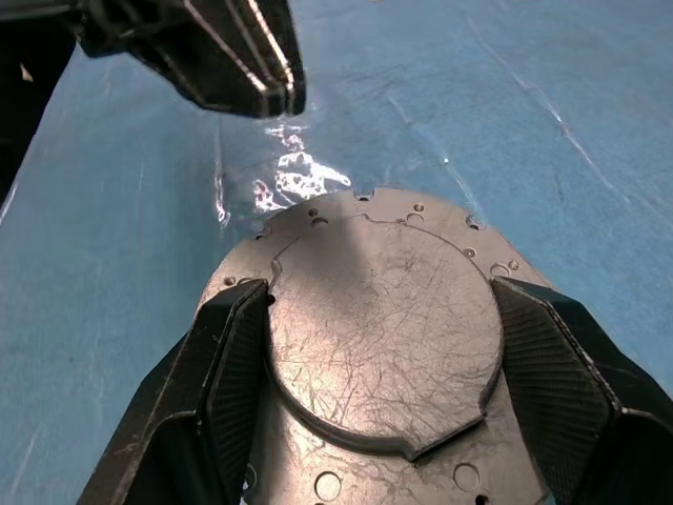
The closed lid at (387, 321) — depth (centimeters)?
roughly 9.2 centimeters
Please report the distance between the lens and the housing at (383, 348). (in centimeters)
roughly 8.9 centimeters
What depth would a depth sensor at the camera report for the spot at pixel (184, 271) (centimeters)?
roughly 17.4 centimeters
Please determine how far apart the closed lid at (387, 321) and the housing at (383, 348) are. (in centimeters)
roughly 0.7 centimeters
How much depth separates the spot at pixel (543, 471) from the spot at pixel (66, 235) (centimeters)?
roughly 12.5 centimeters
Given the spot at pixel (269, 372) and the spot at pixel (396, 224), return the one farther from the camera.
the spot at pixel (396, 224)
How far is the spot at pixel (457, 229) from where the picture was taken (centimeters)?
roughly 11.6 centimeters
